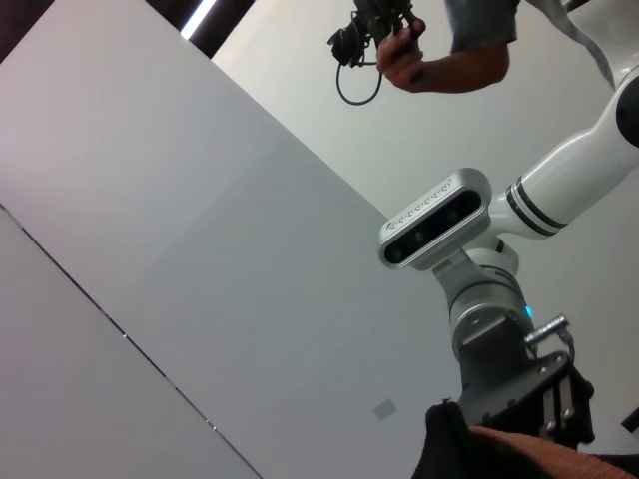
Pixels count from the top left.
the surface at (479,108) depth (from camera) - 2.69 m
further back: the surface at (300,48) or the surface at (62,83) - the surface at (300,48)
the surface at (575,261) observed depth - 2.67 m
the surface at (563,243) z-depth - 2.67 m
